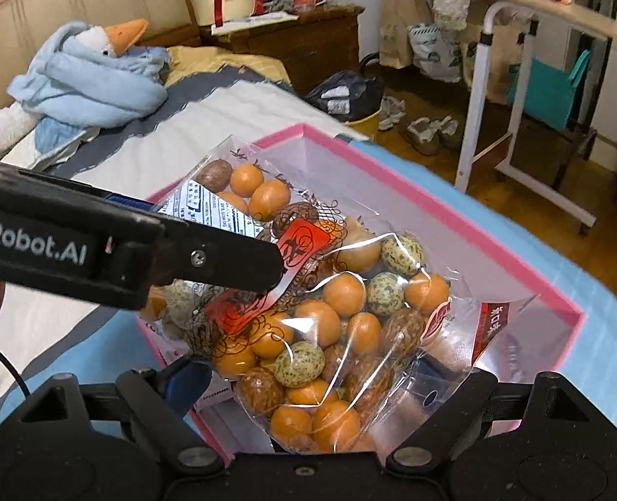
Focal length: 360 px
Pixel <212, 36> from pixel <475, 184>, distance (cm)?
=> roughly 90.4 cm
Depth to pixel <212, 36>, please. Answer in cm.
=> roughly 84.6 cm
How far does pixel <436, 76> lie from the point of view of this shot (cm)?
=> roughly 128.3 cm
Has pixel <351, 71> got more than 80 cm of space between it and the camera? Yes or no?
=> yes
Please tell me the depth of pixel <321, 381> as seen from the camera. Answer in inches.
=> roughly 4.5 in
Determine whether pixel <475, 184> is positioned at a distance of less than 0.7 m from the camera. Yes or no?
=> no
